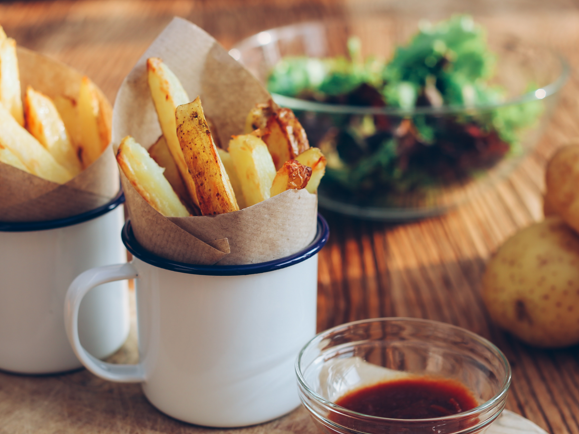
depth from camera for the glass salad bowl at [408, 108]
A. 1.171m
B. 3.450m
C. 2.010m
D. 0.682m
D. 0.682m
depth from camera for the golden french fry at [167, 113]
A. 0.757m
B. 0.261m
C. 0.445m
C. 0.445m
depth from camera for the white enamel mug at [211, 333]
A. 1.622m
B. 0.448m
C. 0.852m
B. 0.448m
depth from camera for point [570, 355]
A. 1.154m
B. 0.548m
B. 0.548m
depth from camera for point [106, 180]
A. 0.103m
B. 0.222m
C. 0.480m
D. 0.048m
C. 0.480m
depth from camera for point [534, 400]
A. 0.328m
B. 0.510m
B. 0.510m
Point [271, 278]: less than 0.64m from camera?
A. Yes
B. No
A. Yes
